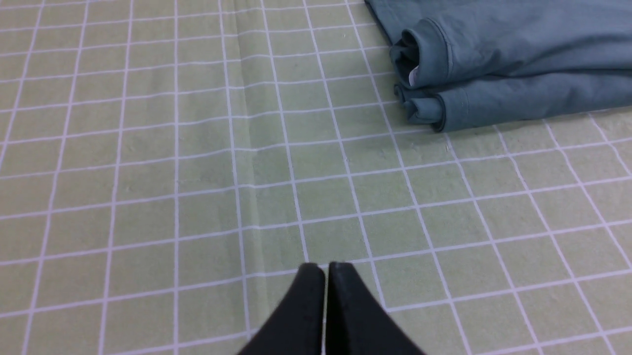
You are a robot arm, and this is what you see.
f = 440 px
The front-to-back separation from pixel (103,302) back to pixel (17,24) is 0.18 metres.
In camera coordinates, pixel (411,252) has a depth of 0.34 metres.
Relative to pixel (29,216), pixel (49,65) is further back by 0.10 metres.
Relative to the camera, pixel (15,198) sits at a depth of 0.36 metres.
